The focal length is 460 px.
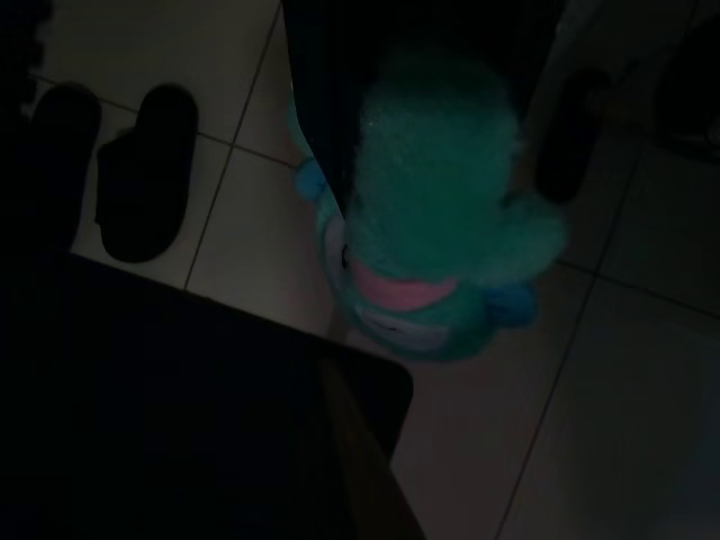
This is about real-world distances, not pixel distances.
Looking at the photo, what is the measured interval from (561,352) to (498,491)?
225 millimetres

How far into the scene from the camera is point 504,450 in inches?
26.55

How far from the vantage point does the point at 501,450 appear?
67.5 cm

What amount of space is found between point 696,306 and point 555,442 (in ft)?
0.933

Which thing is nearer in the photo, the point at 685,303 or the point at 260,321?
the point at 260,321

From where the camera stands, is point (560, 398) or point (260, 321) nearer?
point (260, 321)

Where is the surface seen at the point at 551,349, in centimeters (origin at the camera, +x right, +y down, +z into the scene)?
(28.5, 12.5, 67.7)

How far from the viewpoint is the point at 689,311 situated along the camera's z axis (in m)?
0.665

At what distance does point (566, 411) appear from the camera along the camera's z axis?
0.673 metres

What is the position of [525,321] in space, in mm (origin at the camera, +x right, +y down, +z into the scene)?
(51, 17, 141)

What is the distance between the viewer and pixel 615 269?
26.21 inches

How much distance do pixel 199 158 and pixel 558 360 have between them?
592mm

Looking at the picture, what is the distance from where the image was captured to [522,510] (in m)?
0.666

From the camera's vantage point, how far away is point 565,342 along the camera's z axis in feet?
2.217

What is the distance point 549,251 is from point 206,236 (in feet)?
1.900

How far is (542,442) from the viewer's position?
673mm

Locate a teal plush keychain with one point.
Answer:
[433, 213]
